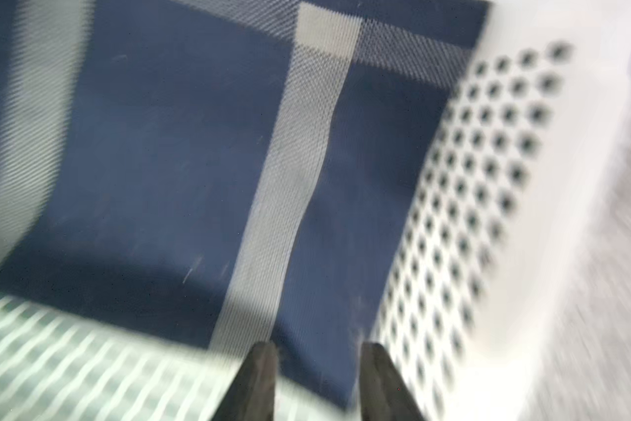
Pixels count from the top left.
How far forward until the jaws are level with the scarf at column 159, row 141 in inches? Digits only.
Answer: 4.5
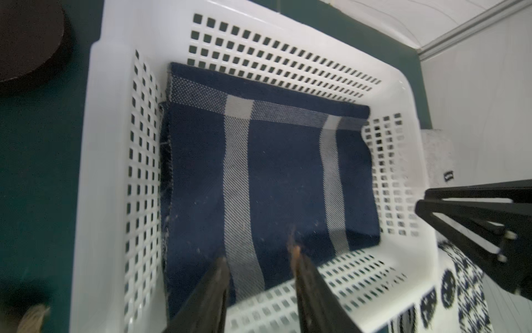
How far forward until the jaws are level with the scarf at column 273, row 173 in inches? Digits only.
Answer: 5.0
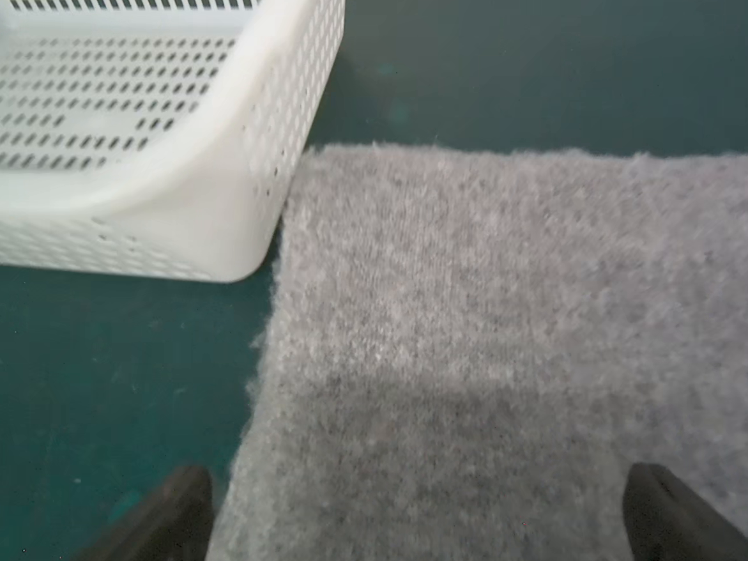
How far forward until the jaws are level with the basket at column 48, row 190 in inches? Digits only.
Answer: 1.9
